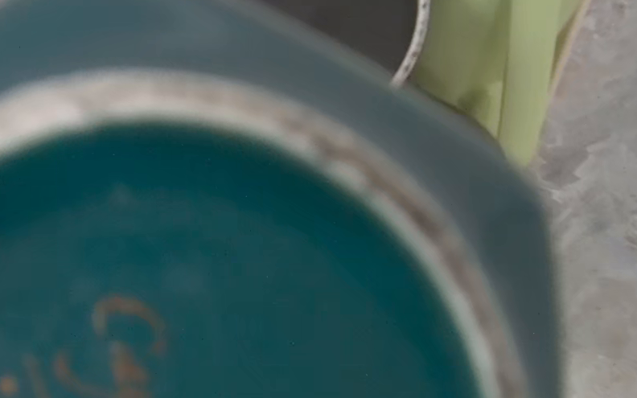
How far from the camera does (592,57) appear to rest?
28.7cm

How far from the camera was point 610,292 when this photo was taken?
10.25 inches

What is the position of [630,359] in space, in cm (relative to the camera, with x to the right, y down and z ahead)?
(12.4, 6.5, 25.3)

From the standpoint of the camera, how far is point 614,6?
29.3 cm

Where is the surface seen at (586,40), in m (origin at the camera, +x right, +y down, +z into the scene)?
(0.109, -0.059, 0.288)

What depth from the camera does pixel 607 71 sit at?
0.936ft

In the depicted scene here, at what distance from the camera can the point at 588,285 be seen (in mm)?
261

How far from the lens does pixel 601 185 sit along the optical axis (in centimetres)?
27.2

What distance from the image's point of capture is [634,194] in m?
0.271

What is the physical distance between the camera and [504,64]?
0.675 ft

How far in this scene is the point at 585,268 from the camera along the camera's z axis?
0.862 feet
